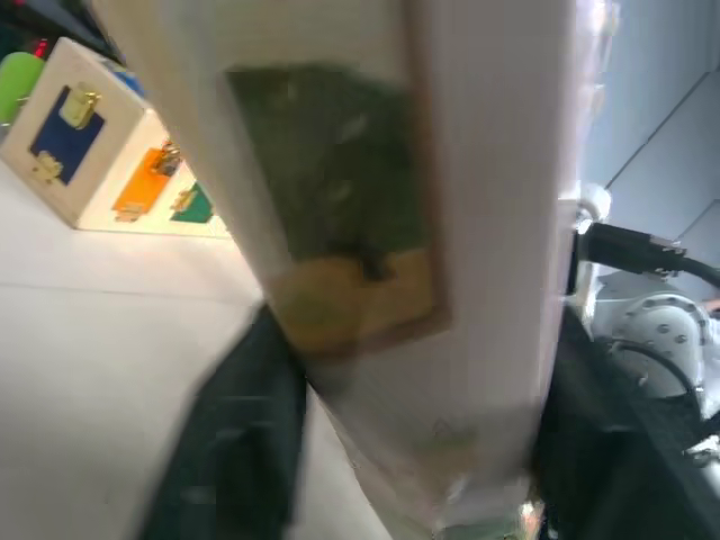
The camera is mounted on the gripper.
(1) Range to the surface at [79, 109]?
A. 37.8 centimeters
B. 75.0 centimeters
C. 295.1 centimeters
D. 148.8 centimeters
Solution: A
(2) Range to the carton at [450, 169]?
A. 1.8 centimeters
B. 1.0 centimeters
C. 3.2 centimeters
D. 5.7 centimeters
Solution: D
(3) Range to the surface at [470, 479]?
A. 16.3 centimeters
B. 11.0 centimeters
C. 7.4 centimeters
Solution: C
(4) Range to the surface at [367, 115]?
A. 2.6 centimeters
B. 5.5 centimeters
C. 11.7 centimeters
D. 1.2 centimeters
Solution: B
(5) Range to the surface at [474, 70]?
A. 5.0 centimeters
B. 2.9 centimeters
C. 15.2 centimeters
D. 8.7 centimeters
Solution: A
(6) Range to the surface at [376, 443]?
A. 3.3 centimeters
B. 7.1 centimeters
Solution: B
